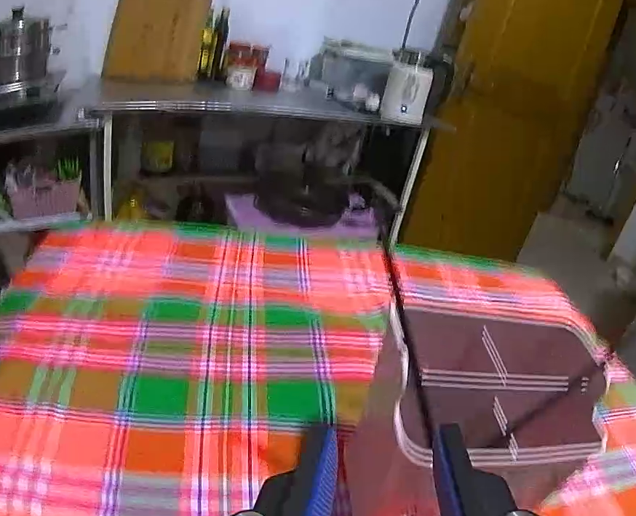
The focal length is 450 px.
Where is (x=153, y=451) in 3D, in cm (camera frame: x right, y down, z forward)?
(-12.4, 13.5, 28.9)

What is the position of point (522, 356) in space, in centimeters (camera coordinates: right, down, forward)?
(14.8, 7.0, 29.4)

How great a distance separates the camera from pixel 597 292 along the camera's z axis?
7.485 ft

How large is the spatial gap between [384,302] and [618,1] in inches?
81.52

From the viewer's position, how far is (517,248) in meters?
2.23

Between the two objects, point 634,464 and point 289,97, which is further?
point 289,97

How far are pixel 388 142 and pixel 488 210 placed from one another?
58.9 cm

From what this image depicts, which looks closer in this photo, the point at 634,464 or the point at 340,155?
the point at 634,464

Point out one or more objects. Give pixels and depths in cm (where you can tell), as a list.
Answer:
- chopstick (410,328)
- plaid tablecloth (118,395): 32.3 cm

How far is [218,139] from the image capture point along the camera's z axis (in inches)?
61.02

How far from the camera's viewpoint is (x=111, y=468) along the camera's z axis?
269mm

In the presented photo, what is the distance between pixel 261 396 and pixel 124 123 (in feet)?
4.25

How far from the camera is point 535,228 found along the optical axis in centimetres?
290.0

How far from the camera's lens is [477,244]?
2050 mm

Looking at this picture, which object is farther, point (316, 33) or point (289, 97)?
point (316, 33)

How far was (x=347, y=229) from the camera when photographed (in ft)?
5.10

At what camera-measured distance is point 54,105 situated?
1.06 meters

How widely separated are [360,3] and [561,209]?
265.1cm
